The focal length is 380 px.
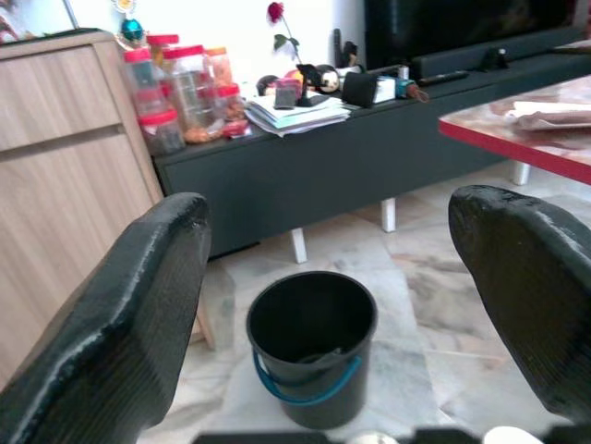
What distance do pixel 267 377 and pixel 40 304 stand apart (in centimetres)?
56.5

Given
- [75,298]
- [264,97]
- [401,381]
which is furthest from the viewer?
[264,97]

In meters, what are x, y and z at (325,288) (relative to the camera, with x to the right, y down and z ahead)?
(0.081, 0.183, 0.940)

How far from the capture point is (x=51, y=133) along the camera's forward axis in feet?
2.416

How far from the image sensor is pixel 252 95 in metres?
1.298

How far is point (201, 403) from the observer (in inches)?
38.40

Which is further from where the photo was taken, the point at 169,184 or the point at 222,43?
the point at 222,43

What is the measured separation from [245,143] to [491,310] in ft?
3.285

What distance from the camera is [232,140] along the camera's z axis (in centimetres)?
106.6

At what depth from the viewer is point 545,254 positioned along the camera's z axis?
6.6 cm

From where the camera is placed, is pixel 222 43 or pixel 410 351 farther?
pixel 222 43

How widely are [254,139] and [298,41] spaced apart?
0.565 meters

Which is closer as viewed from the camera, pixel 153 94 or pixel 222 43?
pixel 153 94

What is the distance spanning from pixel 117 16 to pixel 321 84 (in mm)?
704

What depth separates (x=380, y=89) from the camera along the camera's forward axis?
116.1cm

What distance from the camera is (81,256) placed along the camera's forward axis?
86.5cm

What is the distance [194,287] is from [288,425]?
951 millimetres

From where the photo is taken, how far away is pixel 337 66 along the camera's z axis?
1.456 m

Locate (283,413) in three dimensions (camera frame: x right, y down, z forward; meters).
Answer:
(-0.025, 0.493, 0.921)

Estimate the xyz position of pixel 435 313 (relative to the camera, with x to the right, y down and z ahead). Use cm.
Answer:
(42.9, 29.4, 111.8)

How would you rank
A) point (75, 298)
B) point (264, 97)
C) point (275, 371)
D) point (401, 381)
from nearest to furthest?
1. point (75, 298)
2. point (275, 371)
3. point (401, 381)
4. point (264, 97)

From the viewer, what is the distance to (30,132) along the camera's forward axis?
723mm

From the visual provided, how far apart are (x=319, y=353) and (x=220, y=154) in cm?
61.3
